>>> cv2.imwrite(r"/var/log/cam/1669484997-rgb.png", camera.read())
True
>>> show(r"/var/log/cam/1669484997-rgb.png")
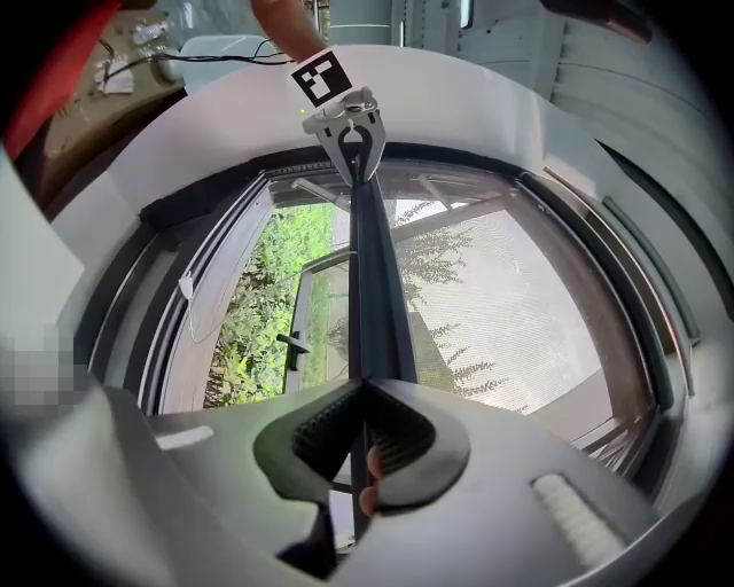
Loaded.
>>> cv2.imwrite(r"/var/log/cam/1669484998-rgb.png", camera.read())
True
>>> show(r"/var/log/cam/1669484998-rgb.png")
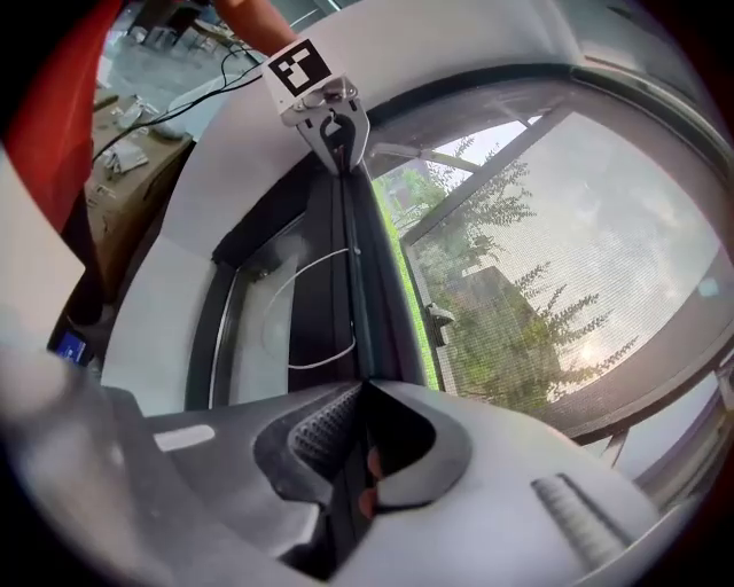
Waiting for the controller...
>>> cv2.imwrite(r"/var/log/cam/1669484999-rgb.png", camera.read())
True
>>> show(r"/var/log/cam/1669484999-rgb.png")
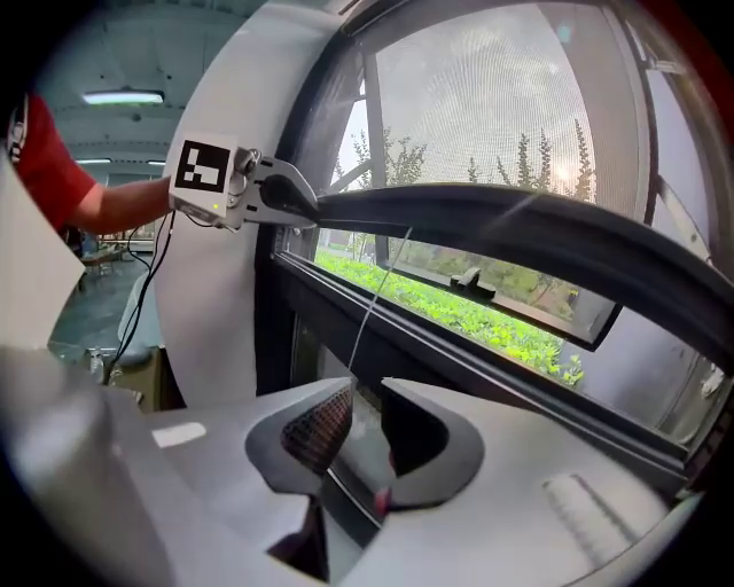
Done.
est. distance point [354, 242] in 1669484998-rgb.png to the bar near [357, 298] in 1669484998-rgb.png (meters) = 0.054
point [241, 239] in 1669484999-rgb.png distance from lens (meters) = 0.343
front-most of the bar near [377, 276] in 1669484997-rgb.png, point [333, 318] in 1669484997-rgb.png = bar near [377, 276] in 1669484997-rgb.png
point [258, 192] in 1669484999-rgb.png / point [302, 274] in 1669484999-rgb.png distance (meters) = 0.131
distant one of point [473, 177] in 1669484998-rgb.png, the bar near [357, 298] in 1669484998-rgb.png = point [473, 177] in 1669484998-rgb.png
